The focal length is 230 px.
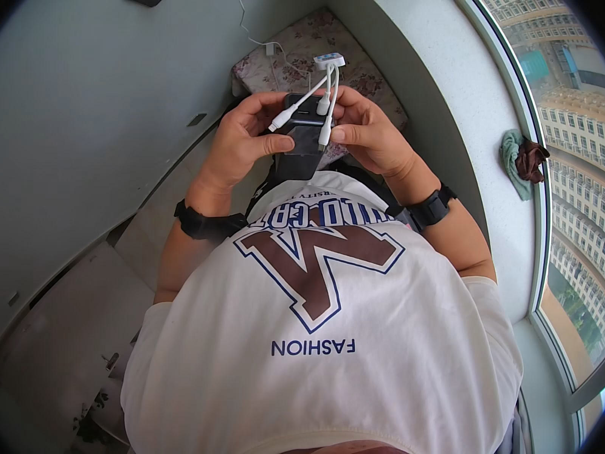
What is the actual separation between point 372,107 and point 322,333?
240 millimetres

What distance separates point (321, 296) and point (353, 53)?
2.453ft

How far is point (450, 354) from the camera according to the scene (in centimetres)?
13.8

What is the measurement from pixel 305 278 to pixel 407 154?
0.18 m

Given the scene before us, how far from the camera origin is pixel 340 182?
0.39 m

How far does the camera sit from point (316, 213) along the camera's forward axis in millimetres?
269

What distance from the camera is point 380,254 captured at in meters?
0.20

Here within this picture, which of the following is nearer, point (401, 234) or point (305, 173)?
point (401, 234)

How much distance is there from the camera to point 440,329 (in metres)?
0.15

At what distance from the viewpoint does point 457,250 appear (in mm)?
254

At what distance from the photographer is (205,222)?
27.6 centimetres

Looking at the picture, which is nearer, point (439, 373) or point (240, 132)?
point (439, 373)

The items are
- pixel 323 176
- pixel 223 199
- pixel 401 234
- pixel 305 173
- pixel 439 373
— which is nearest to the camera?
pixel 439 373

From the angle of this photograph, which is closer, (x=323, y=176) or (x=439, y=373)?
(x=439, y=373)

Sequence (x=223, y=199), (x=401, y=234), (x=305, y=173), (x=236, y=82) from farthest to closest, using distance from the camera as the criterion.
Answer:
(x=236, y=82)
(x=305, y=173)
(x=223, y=199)
(x=401, y=234)

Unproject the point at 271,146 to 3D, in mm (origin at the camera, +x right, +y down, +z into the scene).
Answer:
(-31, -84, 231)

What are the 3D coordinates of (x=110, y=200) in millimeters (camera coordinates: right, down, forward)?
(-981, -146, 881)

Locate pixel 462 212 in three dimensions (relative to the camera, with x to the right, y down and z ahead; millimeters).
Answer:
(211, -21, 253)

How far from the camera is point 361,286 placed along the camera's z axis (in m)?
0.19

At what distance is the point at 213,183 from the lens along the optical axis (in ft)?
0.84

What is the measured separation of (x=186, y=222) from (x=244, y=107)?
0.523 ft

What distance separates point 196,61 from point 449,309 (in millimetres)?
908

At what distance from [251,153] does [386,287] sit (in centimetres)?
18.6
